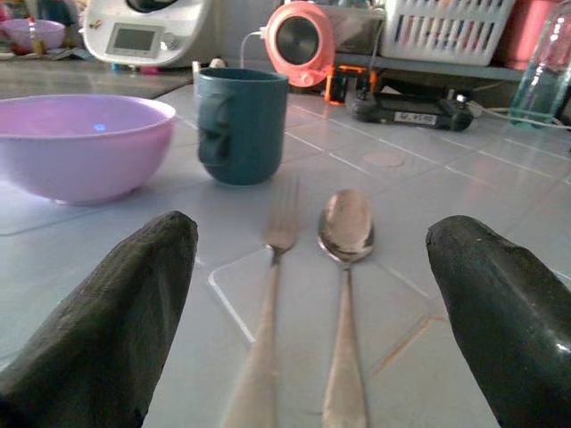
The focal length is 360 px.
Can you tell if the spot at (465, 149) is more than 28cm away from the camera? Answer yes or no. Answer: Yes
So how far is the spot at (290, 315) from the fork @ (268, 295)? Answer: Around 1.9cm
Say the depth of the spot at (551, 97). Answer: Around 61.8cm
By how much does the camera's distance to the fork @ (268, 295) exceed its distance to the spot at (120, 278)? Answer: Around 13.5cm
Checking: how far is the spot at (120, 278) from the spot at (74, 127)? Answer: Around 29.4cm
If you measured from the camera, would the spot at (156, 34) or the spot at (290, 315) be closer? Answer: The spot at (290, 315)
